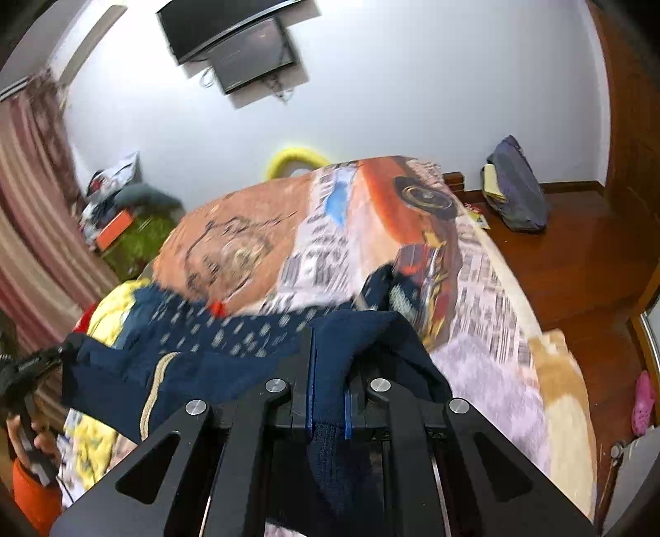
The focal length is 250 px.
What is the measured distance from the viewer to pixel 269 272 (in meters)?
0.464

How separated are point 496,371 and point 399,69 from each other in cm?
123.9

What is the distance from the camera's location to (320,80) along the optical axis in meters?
0.951

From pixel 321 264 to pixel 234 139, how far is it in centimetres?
116.5

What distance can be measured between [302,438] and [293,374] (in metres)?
0.025

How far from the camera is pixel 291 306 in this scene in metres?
0.372

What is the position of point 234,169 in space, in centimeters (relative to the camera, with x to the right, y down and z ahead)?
(-50.9, -60.3, 133.8)

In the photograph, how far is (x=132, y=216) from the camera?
120.9 centimetres

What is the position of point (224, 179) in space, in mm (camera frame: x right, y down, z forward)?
(-588, -566, 1382)

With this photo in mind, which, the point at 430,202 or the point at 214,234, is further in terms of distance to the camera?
the point at 214,234

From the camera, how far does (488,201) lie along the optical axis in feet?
3.521

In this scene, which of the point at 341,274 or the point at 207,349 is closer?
the point at 207,349

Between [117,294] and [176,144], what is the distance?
1.097 metres

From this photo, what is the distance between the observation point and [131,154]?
1.246 m

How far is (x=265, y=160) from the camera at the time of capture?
1.287 m

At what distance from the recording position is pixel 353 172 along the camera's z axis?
1.860 feet

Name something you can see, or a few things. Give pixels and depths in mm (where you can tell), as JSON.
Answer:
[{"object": "printed bedspread", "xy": [256, 239], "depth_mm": 572}, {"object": "wall screen", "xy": [247, 45]}]

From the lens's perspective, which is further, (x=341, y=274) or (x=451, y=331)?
(x=341, y=274)
